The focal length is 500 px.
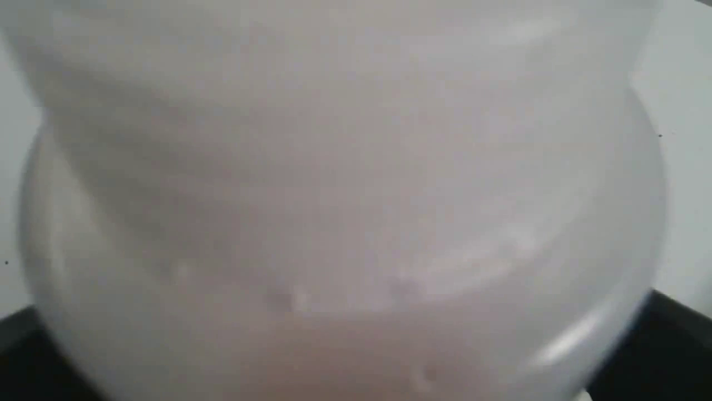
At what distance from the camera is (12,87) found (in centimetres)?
28.6

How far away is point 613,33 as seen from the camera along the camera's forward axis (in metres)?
0.325

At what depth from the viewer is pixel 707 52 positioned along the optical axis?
329 mm

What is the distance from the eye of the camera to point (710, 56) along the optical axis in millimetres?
326

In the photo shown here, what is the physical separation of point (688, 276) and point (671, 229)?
26 mm

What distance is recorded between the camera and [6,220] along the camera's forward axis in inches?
8.72

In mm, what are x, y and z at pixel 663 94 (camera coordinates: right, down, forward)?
(181, -55, 295)

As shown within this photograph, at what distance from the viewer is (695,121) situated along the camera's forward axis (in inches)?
11.00

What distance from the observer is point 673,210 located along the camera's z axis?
0.234 metres

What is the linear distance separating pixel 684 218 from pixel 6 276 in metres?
0.294

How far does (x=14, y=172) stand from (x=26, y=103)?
55 mm

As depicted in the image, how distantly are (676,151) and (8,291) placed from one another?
317mm

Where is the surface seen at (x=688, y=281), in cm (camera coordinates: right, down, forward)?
(13.7, 3.8, 20.7)

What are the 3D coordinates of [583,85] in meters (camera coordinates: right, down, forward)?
(0.135, -0.062, 0.299)

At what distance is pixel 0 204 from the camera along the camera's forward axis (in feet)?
0.746

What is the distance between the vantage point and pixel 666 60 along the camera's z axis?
0.319 m
